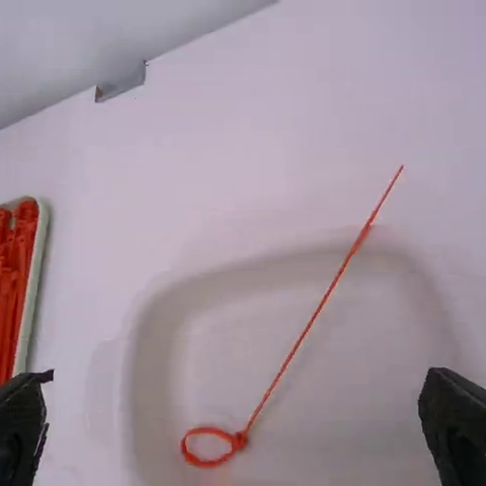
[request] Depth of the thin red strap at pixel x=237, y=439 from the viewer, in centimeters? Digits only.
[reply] 23.1
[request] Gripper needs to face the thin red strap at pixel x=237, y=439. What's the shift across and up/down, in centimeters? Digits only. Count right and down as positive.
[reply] (0.1, 12.9)
